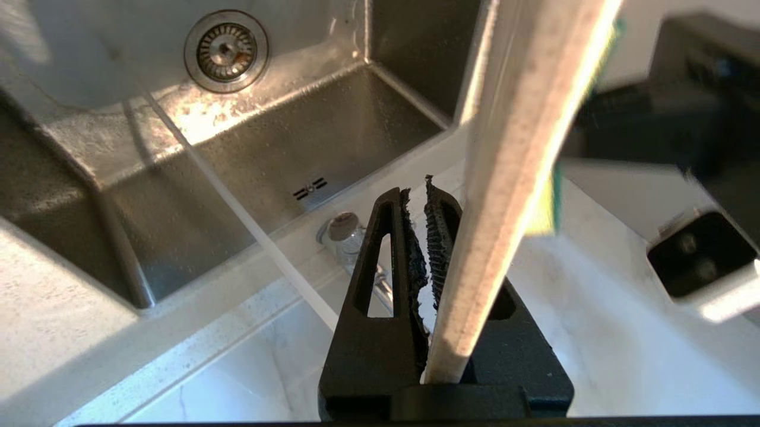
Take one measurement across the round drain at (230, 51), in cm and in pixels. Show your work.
Real size ≈ 11.1 cm
Edge pixels: (184, 51), (267, 51)
Size in pixels = 267 - 184 = 83 px
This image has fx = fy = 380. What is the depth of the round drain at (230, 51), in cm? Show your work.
Distance from the camera = focal length · real size / size in pixels = 380 · 11.1 / 83 = 50.8 cm
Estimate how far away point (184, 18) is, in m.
0.453
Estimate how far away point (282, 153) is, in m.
0.580
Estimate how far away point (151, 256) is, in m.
0.482
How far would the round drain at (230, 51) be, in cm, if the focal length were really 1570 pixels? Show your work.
Distance from the camera = focal length · real size / size in pixels = 1570 · 11.1 / 83 = 210.0 cm
